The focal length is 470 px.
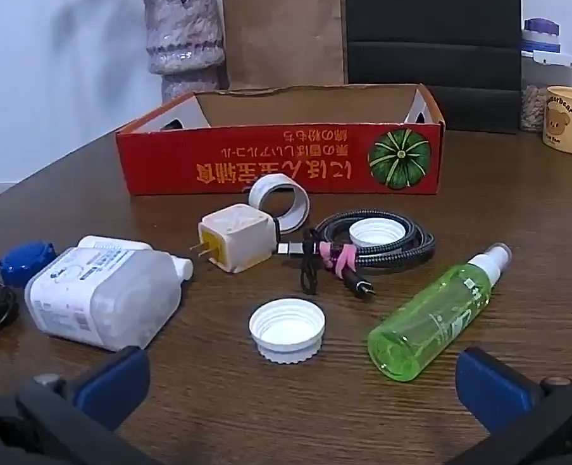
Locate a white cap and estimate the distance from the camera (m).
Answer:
[287, 329], 0.244 m

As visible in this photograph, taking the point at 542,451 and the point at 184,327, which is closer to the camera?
the point at 542,451

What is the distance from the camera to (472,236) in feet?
1.15

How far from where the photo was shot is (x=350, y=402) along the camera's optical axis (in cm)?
21.4

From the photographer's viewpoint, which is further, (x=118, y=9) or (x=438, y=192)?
(x=118, y=9)

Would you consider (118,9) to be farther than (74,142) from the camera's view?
No

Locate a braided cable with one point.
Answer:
(366, 250)

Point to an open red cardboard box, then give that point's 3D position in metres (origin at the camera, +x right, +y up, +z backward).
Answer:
(280, 156), at (-0.005, 0.070, -0.433)

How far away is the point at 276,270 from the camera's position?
32.7 centimetres

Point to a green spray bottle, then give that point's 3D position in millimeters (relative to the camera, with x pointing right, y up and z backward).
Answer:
(435, 314), at (77, -42, -232)

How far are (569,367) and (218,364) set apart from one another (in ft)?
0.62

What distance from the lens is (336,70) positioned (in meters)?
0.69

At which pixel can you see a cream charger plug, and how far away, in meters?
[236, 247], 0.322 meters

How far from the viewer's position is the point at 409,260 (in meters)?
0.31

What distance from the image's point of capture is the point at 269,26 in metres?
0.69

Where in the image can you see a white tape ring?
(278, 197)

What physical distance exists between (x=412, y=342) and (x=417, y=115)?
383mm

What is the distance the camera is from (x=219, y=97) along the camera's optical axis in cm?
64.1

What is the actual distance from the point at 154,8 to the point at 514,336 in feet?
2.25

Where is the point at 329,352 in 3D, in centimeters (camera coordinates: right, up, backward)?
(2.3, -6.4, -24.7)

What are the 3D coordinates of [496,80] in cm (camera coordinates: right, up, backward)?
(29.0, 21.3, -58.3)

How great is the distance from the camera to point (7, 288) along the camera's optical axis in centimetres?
30.2

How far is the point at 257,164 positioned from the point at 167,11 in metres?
0.39
